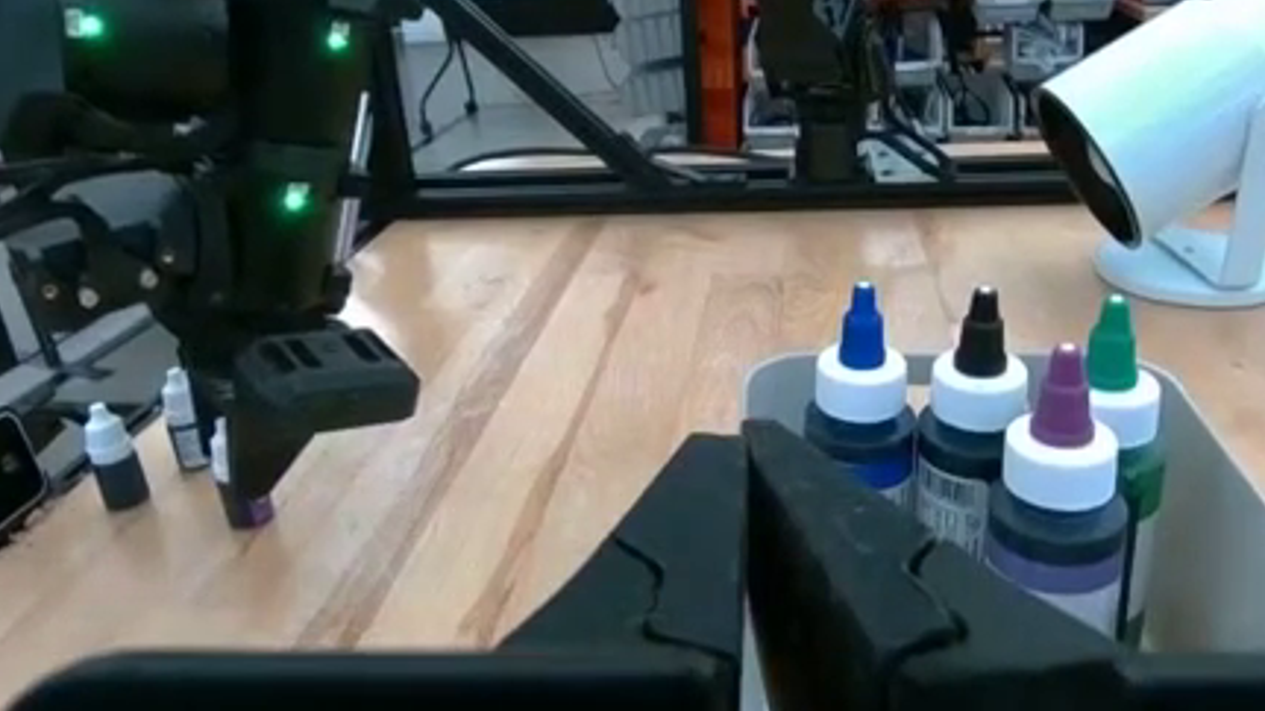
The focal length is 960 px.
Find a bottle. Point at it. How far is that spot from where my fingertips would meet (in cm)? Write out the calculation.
Where the fingertips would meet: pixel (738, 455), depth ≈ 10.9 cm
Bottle: pixel (1058, 506), depth ≈ 23.8 cm
Ahead = object depth - fingertip depth = 23.8 - 10.9 = 12.9 cm
Right of the fingertips ≈ 9.3 cm
Down from the fingertips ≈ 3.5 cm
Distance = √(ahead² + right² + down²) = √(12.9² + 9.3² + 3.5²) = 16.3 cm
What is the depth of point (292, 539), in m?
0.40
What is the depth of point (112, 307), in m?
0.31
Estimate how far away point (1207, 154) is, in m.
0.49
